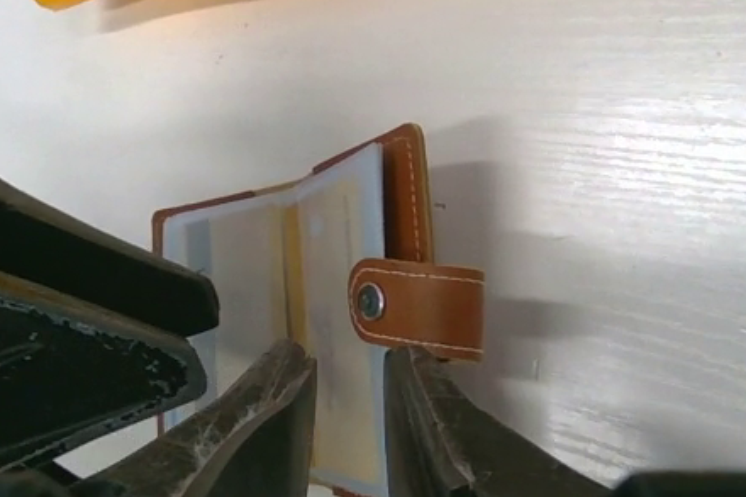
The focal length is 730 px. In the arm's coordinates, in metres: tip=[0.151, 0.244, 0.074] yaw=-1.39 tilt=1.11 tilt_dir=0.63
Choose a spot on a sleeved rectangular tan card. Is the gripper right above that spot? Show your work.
Sleeved rectangular tan card: at (312, 250)
Going straight down, the gripper lands at: (515, 353)
Error right in the image ≈ -0.058 m
Error up in the image ≈ 0.031 m
Image right, in the arm's axes = (cos(yaw), sin(yaw)) = (cos(-1.39), sin(-1.39)) = (0.180, -0.984)
Image up, in the arm's axes = (-sin(yaw), cos(yaw)) = (0.984, 0.180)
Move = error right · image right + error up · image up = -0.058 · (0.180, -0.984) + 0.031 · (0.984, 0.180) = (0.020, 0.063) m
New position = tip + move = (0.151, 0.244) + (0.020, 0.063) = (0.171, 0.307) m
Length of the move = √(0.020² + 0.063²) = 0.066 m
Lined up (within 0.02 m)? 0.066 ≥ 0.02, so no
